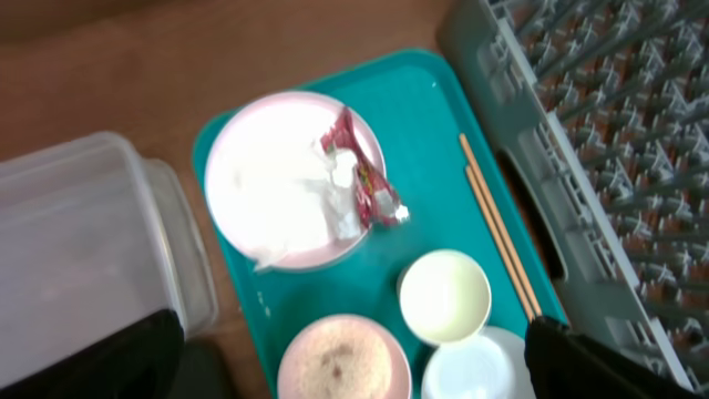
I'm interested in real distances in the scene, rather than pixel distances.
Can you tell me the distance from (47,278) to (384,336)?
355 millimetres

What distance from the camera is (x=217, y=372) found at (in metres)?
0.346

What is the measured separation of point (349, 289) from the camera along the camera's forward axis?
0.382m

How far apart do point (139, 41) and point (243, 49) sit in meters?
0.122

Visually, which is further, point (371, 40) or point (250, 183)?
point (371, 40)

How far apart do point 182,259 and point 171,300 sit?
2.34 inches

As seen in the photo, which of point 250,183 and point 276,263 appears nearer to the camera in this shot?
point 276,263

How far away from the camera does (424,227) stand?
0.395 metres

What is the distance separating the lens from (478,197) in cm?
39.8

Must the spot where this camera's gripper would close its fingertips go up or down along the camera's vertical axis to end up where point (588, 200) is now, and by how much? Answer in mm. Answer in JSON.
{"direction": "up", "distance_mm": 34}

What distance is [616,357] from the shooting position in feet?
0.225

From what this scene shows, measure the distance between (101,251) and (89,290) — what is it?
0.042 m

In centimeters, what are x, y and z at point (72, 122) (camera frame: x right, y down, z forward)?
(-31.9, -8.8, 40.0)

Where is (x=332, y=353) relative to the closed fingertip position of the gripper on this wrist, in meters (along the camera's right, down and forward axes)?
(-0.022, 0.118, 0.264)

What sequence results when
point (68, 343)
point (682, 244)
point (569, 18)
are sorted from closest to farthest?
point (68, 343)
point (682, 244)
point (569, 18)

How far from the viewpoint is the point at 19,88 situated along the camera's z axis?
404mm

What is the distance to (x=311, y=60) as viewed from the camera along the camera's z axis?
42.1 centimetres

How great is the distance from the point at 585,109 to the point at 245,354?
465 mm

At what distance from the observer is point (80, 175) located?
1.077ft

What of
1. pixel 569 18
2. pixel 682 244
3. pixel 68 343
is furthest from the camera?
pixel 569 18

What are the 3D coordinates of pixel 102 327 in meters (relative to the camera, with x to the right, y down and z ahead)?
(-0.260, 0.130, 0.366)

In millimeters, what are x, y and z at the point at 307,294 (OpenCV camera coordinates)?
(-51, 99, 380)

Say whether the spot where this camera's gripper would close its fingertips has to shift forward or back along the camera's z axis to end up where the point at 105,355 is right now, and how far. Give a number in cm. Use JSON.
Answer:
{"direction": "back", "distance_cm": 2.8}

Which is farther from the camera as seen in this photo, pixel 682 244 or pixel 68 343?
pixel 682 244

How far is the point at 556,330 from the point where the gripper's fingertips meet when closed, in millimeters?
49

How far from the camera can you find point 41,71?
1.338 ft
